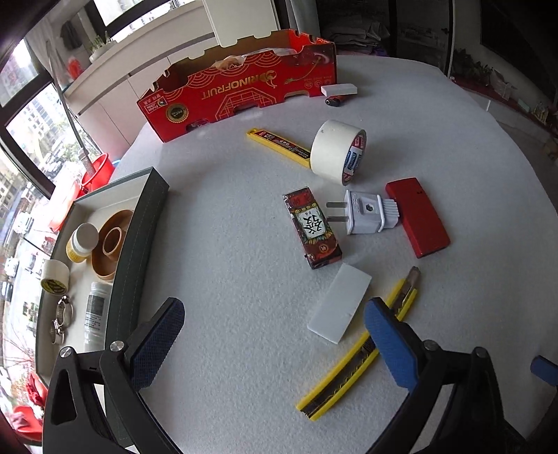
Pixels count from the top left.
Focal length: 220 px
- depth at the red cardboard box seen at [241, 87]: 23.9 cm
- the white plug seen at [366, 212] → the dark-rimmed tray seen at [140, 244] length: 19.4 cm
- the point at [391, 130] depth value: 20.6 cm
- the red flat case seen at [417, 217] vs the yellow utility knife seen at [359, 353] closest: the yellow utility knife
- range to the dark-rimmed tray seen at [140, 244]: 17.1 cm
